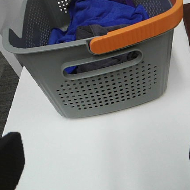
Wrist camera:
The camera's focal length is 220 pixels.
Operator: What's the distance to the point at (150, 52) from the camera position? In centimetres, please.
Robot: 32.1 cm
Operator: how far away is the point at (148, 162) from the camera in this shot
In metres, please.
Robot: 0.360 m
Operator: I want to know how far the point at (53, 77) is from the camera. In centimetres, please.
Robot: 33.8 cm
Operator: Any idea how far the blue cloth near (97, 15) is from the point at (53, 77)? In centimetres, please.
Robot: 29.9 cm
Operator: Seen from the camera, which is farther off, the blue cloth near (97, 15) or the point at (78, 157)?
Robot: the blue cloth near (97, 15)
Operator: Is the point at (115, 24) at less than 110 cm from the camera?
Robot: yes
